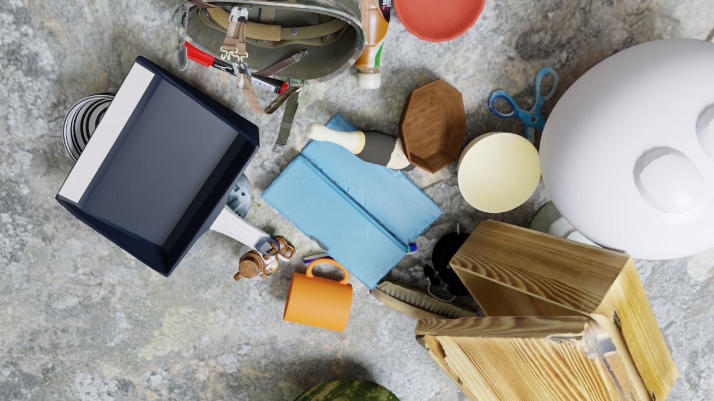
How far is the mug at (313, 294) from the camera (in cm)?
81.8
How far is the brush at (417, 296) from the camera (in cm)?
84.4
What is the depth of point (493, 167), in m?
0.710
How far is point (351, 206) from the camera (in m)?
0.761
